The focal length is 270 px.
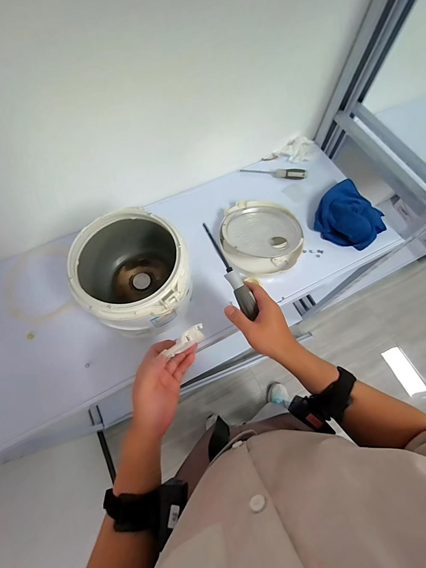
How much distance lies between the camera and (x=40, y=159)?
2.109 feet

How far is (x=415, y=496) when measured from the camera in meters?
0.204

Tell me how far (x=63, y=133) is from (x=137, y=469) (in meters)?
0.734

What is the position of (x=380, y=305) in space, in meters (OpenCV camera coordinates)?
(1.031, 0.133, 1.658)

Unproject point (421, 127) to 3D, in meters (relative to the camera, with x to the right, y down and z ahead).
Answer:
(0.517, -0.389, 0.670)

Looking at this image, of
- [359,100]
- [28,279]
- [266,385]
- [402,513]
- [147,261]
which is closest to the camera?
[402,513]

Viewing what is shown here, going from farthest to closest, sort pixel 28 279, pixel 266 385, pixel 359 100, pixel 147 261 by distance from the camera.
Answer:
pixel 266 385
pixel 359 100
pixel 28 279
pixel 147 261

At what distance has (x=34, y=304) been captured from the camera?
2.123ft

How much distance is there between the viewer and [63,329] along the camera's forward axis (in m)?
0.679

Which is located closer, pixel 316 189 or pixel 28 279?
pixel 28 279

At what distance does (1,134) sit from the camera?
57.7 cm

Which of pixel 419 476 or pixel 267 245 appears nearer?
pixel 419 476

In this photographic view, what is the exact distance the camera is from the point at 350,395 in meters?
0.396

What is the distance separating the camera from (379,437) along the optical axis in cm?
37.6

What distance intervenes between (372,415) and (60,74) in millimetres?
906

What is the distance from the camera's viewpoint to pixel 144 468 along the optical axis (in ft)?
1.213

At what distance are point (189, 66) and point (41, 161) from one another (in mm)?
438

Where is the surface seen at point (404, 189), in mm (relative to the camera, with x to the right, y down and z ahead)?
(489, -241, 690)

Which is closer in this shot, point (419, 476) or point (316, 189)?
point (419, 476)

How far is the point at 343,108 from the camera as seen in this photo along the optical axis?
2.478 feet

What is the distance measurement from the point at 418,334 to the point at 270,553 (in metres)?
1.866

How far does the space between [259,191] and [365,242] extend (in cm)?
31.3

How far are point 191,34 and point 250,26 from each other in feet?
0.456
